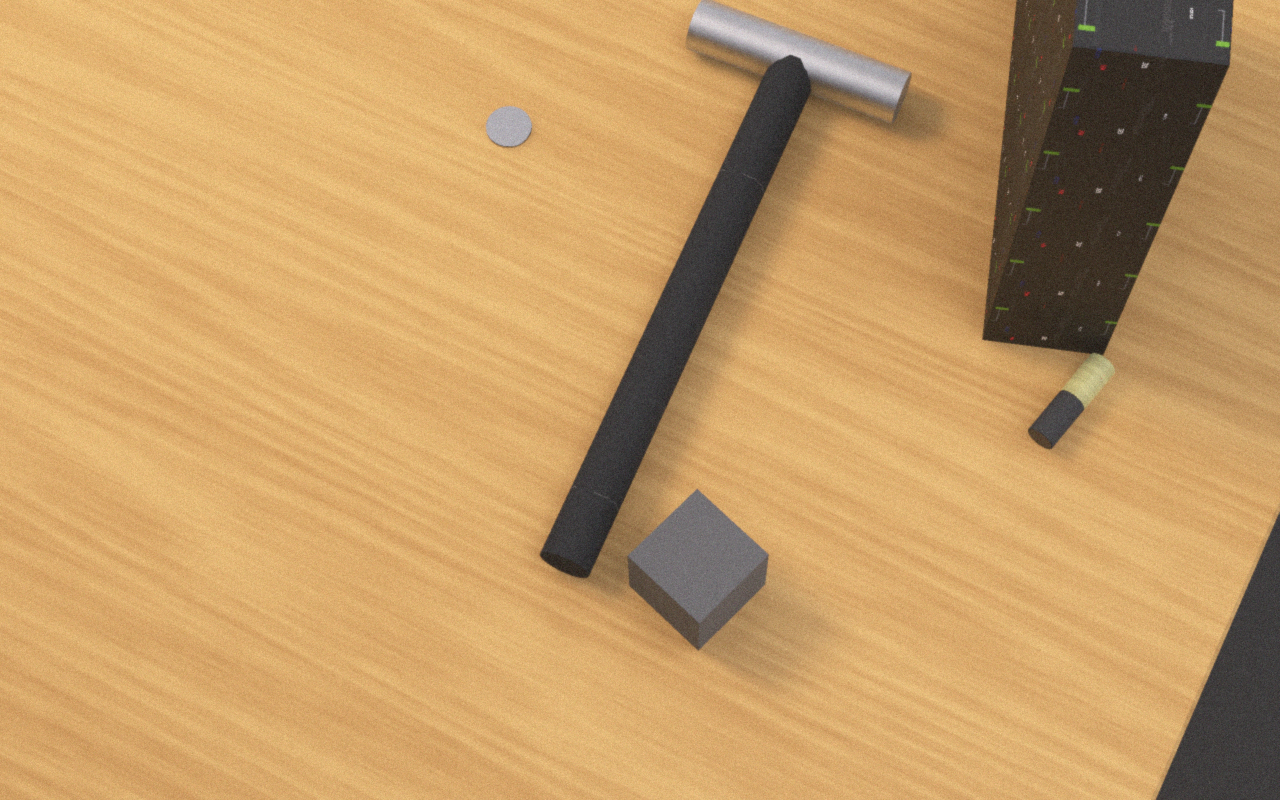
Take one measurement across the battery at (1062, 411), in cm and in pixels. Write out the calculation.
Physical size: about 5.3 cm
Edge pixels: (1036, 442), (1106, 359)
Apparent size = sqrt((1106 - 1036)^2 + (442 - 359)^2) = 109 px
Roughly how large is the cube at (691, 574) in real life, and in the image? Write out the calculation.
Physical size: about 5.5 cm
Edge pixels: (655, 610), (739, 527)
Apparent size = sqrt((739 - 655)^2 + (610 - 527)^2) = 118 px
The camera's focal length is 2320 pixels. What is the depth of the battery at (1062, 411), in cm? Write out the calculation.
Depth = focal length * physical size / apparent size = 2320 * 5.3 / 109 = 112.8 cm
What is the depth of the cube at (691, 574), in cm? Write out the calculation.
Depth = focal length * physical size / apparent size = 2320 * 5.5 / 118 = 108.1 cm
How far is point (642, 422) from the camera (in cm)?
107.0
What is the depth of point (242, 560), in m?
1.072
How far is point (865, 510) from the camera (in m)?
1.077
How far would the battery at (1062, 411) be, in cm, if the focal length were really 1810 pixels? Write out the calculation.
Depth = focal length * physical size / apparent size = 1810 * 5.3 / 109 = 88.0 cm
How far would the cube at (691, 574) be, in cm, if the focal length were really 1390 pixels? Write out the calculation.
Depth = focal length * physical size / apparent size = 1390 * 5.5 / 118 = 64.8 cm
